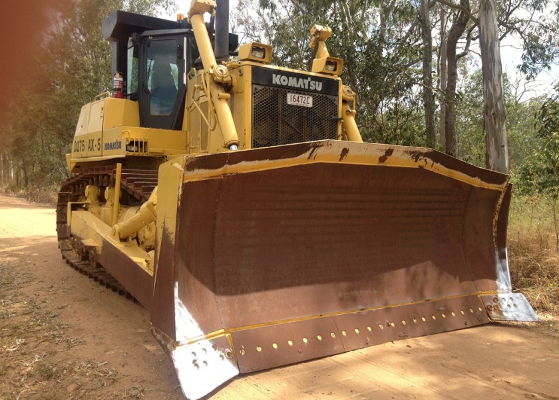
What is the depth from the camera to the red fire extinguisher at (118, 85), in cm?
593.8
